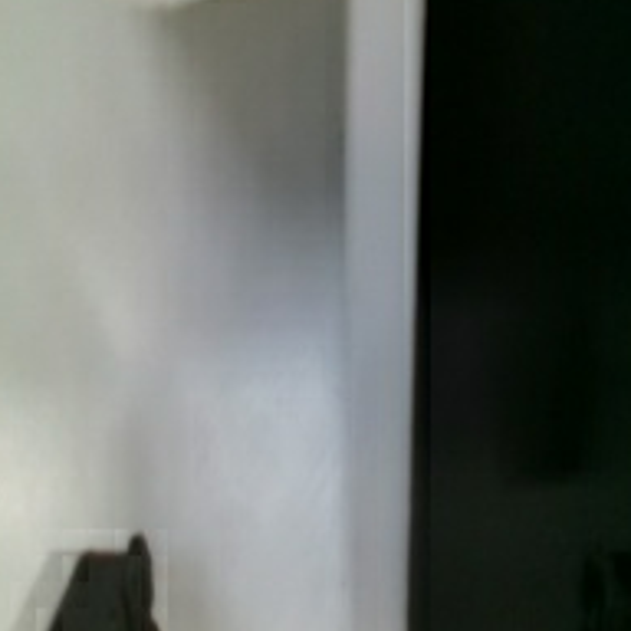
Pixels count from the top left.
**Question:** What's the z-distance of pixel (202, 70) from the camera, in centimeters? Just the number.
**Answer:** 7.9

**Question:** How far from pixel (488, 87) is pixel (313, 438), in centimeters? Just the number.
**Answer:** 4.4

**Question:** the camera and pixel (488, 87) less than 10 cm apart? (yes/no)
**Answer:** Yes

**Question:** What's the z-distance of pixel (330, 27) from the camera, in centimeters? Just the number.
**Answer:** 7.8

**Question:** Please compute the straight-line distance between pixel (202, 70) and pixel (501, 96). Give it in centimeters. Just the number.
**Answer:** 4.6

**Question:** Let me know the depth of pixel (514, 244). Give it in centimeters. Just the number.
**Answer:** 8.6

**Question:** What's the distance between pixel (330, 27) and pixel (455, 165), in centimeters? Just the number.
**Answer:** 2.3

